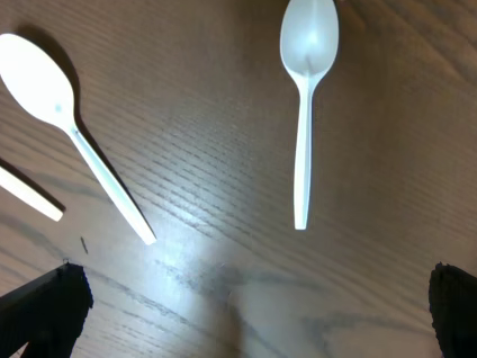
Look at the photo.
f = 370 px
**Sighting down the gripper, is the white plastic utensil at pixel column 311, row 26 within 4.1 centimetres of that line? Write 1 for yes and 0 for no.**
0

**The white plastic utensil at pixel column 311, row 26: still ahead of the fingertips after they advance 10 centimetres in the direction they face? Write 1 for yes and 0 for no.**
1

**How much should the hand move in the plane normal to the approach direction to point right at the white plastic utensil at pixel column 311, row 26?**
right 3.7 centimetres, then up 4.4 centimetres

